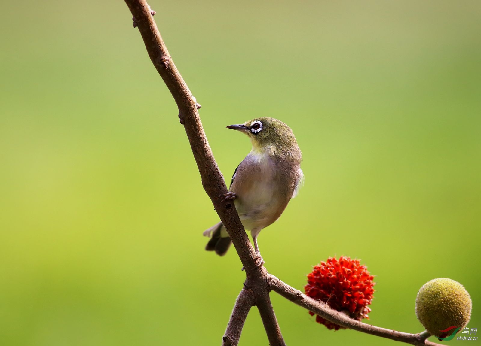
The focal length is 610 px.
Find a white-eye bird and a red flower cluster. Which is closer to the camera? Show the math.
White-eye bird: at (261, 180), depth ≈ 37.0 cm
Red flower cluster: at (341, 288), depth ≈ 32.0 cm
Comparison: 32.0 < 37.0
Closer: red flower cluster
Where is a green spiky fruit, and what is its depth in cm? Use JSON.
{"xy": [443, 306], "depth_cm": 29.8}
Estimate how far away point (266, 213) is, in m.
0.38
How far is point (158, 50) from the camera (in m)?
0.26
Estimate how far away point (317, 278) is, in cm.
32.7
